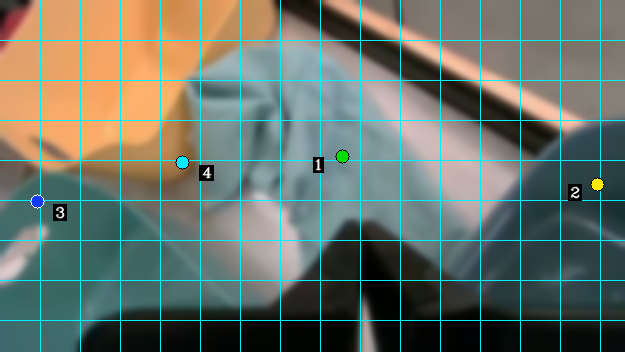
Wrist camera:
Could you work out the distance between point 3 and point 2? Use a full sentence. The estimated distance from point 2 to point 3 is 40.5 cm.
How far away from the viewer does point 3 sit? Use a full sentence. Along the camera's viewing axis, point 3 is 29.2 cm out.
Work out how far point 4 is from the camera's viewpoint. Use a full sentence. The distance from the camera to point 4 is 36.2 cm.
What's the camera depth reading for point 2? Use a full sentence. Point 2 has a depth from the camera of 19.9 cm.
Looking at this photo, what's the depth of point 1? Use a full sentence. The picture puts point 1 at a depth of 31.6 cm.
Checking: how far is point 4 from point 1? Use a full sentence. Between point 4 and point 1, the distance is 16.5 cm.
